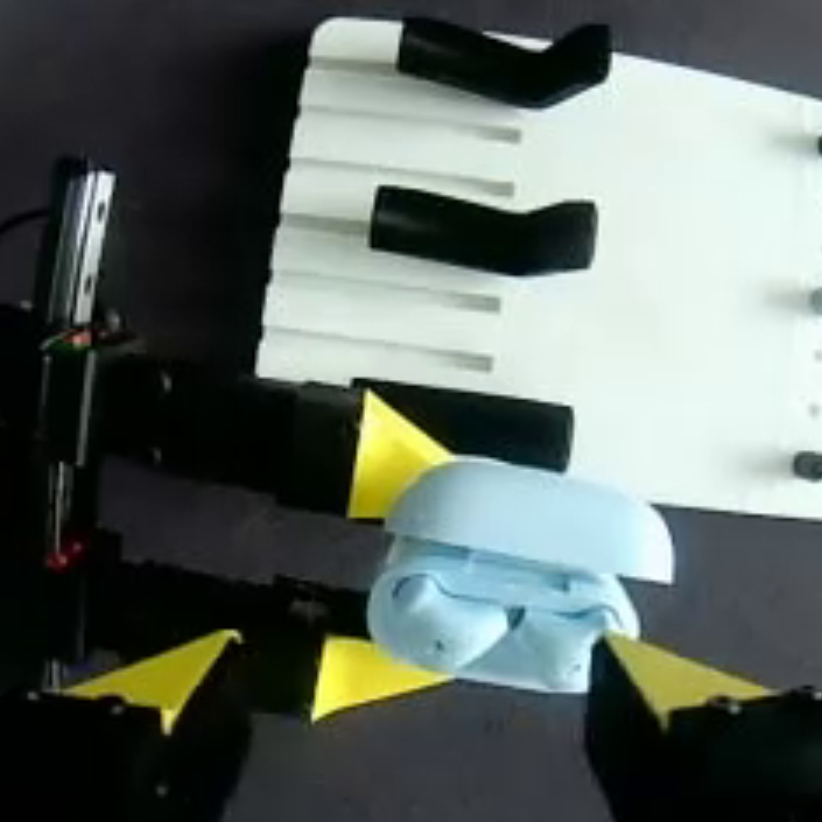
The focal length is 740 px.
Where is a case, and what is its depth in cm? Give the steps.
Pixel: (505, 589)
Edge pixels: (386, 547), (634, 608)
Apparent size = sqrt((634 - 386)^2 + (608 - 547)^2) = 255 px
Physical size: about 4.6 cm
Depth = focal length * physical size / apparent size = 740 * 4.6 / 255 = 13.3 cm
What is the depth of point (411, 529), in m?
0.117
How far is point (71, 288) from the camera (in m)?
0.129
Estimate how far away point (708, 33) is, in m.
0.253
